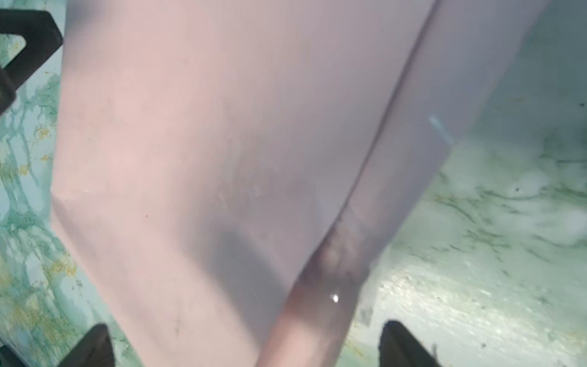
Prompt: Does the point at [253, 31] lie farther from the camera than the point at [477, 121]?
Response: no

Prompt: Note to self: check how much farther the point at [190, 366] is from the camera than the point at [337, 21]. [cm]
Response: 5.5 centimetres

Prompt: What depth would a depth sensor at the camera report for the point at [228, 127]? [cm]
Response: 10.1 centimetres

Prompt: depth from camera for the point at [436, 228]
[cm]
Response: 16.1 centimetres

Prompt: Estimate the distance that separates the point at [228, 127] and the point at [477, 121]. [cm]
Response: 9.2 centimetres

